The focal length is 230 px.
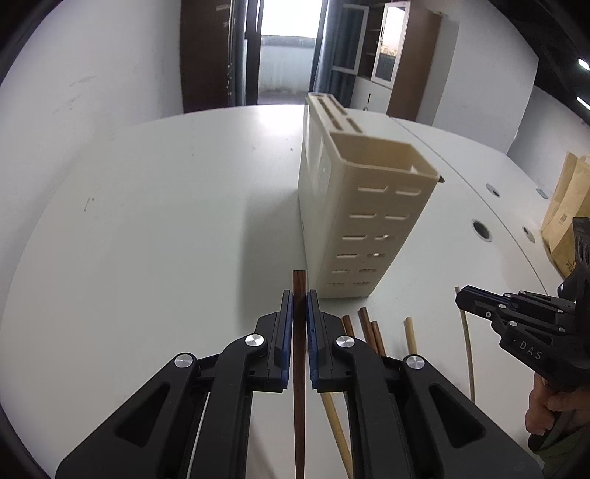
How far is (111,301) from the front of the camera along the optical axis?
7.42 inches

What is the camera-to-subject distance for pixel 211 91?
1555mm

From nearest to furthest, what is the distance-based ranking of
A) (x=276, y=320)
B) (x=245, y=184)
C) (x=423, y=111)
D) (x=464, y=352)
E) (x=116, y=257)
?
(x=276, y=320) < (x=464, y=352) < (x=116, y=257) < (x=245, y=184) < (x=423, y=111)

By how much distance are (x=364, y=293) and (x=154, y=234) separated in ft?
0.884

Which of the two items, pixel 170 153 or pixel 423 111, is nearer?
pixel 170 153

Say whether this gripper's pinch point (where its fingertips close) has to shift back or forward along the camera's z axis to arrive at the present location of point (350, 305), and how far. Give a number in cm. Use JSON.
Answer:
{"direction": "forward", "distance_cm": 9.6}

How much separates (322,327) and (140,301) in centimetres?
21.5

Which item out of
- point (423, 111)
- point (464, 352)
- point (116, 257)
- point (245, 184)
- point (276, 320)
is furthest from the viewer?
point (423, 111)

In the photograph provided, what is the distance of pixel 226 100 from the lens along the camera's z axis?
166.0cm

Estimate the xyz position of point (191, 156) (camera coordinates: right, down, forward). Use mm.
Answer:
(-213, -174, 392)

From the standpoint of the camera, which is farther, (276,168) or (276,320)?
(276,168)

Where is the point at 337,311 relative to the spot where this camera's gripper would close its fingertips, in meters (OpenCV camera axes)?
(0.039, 0.035, 0.091)

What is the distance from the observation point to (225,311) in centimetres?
20.9

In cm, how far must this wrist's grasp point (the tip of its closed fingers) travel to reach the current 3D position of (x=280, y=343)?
5.2

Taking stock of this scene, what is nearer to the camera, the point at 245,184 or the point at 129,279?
the point at 129,279

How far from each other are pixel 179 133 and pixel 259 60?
102.39 inches

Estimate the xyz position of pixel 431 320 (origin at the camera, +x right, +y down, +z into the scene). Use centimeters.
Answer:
(15.3, 8.8, 22.0)

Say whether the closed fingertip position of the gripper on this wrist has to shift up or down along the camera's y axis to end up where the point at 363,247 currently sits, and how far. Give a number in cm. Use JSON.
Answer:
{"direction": "up", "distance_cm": 3.2}

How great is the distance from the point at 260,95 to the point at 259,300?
3151mm

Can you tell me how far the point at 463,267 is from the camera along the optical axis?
0.904 feet

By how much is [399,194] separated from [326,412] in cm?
18.4

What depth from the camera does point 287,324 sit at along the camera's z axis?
0.301 feet

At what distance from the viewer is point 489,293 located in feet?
0.452

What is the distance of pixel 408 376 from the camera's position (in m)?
0.058

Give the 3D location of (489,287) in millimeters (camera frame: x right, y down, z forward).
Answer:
(291, 68, 252)

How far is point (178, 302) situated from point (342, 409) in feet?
0.623

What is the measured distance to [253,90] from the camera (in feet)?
7.995
